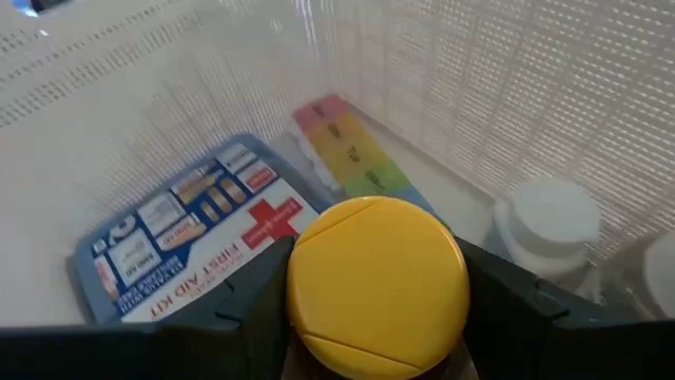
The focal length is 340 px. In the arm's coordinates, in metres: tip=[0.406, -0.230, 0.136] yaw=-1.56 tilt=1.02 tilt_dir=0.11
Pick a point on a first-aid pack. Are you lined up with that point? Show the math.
First-aid pack: pixel (190, 248)
Spot straight below the gripper: (377, 250)
Error right in the image ≈ -0.125 m
Error up in the image ≈ 0.054 m
Image right, in the arm's axes = (cos(yaw), sin(yaw)) = (cos(-1.56), sin(-1.56)) = (0.011, -1.000)
Image up, in the arm's axes = (-sin(yaw), cos(yaw)) = (1.000, 0.011)
Move = error right × image right + error up × image up = -0.125 × (0.011, -1.000) + 0.054 × (1.000, 0.011) = (0.053, 0.126) m
New position = tip + move = (0.406, -0.230) + (0.053, 0.126) = (0.459, -0.104) m
Distance to move = √(0.053² + 0.126²) = 0.137 m
Lined up (within 0.02 m)? 0.137 ≥ 0.02, so no
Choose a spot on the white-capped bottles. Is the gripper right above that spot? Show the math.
White-capped bottles: pixel (550, 224)
Spot straight below the gripper: (377, 250)
Error right in the image ≈ 0.083 m
Error up in the image ≈ 0.038 m
Image right, in the arm's axes = (cos(yaw), sin(yaw)) = (cos(-1.56), sin(-1.56)) = (0.011, -1.000)
Image up, in the arm's axes = (-sin(yaw), cos(yaw)) = (1.000, 0.011)
Move = error right × image right + error up × image up = 0.083 × (0.011, -1.000) + 0.038 × (1.000, 0.011) = (0.039, -0.083) m
New position = tip + move = (0.406, -0.230) + (0.039, -0.083) = (0.445, -0.313) m
Distance to move = √(0.039² + (-0.083)²) = 0.092 m
Lined up (within 0.02 m)? 0.092 ≥ 0.02, so no
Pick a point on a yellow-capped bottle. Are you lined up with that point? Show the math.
Yellow-capped bottle: pixel (378, 283)
Spot straight below the gripper: (377, 250)
Error right in the image ≈ 0.001 m
Error up in the image ≈ -0.020 m
Image right, in the arm's axes = (cos(yaw), sin(yaw)) = (cos(-1.56), sin(-1.56)) = (0.011, -1.000)
Image up, in the arm's axes = (-sin(yaw), cos(yaw)) = (1.000, 0.011)
Move = error right × image right + error up × image up = 0.001 × (0.011, -1.000) + (-0.020) × (1.000, 0.011) = (-0.020, -0.001) m
New position = tip + move = (0.406, -0.230) + (-0.020, -0.001) = (0.386, -0.231) m
Distance to move = √((-0.020)² + (-0.001)²) = 0.02002 m
Lined up (within 0.02 m)? 0.02002 ≥ 0.02, so no
